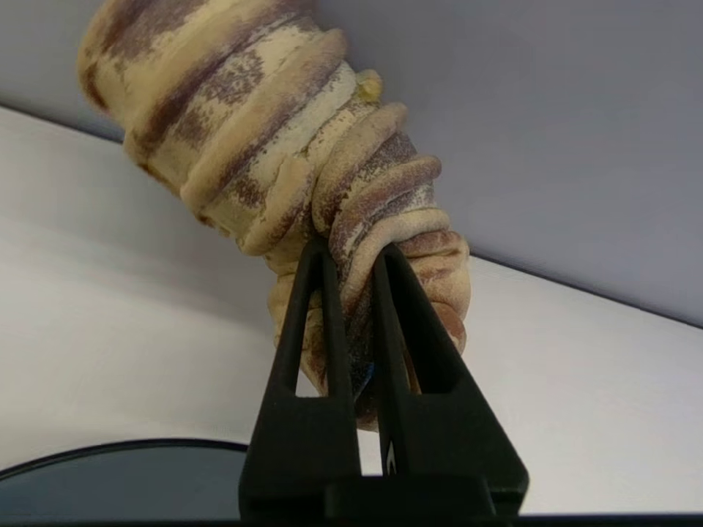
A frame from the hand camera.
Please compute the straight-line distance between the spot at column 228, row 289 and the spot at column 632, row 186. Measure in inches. Around 6.3 inches.
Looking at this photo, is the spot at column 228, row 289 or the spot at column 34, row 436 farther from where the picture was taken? The spot at column 228, row 289.
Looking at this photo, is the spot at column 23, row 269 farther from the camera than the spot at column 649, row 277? No.
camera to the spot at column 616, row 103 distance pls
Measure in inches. Around 6.2 inches.
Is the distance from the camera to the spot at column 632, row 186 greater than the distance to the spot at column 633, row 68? Yes.
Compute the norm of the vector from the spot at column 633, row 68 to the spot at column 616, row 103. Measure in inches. Around 0.5 inches.
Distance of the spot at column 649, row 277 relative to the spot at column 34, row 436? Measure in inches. Around 10.6 inches.
